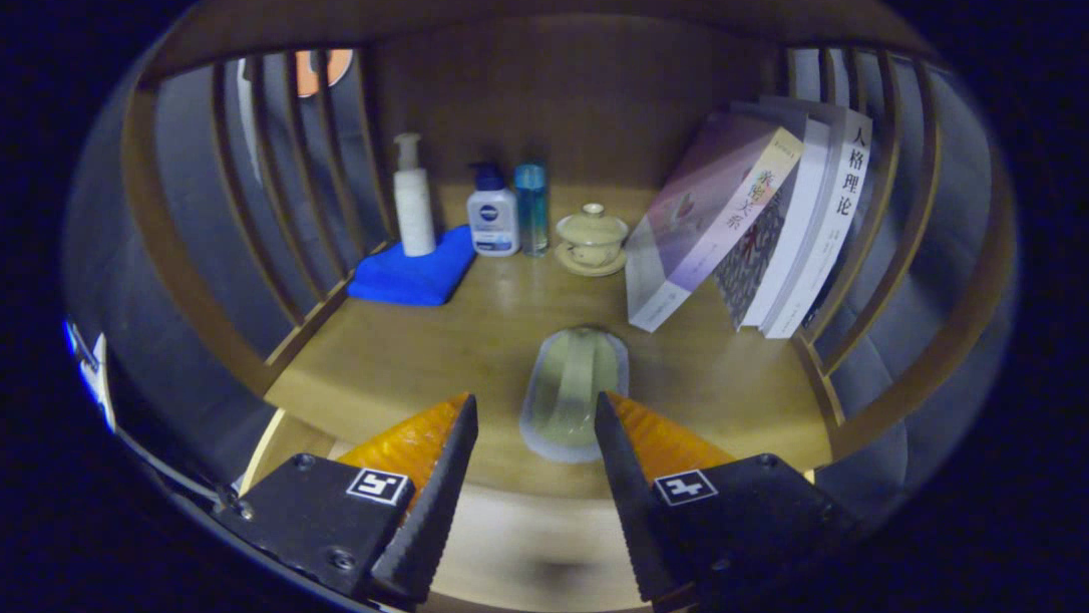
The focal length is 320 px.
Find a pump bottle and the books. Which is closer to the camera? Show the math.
Pump bottle: pixel (493, 218), depth ≈ 38.9 cm
Books: pixel (751, 210), depth ≈ 20.5 cm
Depths: 20.5 < 38.9
Closer to the camera: books
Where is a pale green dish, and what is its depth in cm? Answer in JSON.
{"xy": [574, 391], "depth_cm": 19.0}
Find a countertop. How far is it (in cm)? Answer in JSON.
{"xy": [375, 356], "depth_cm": 27.2}
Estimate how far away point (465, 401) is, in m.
0.13
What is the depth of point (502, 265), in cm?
40.8
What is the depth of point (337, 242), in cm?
34.3
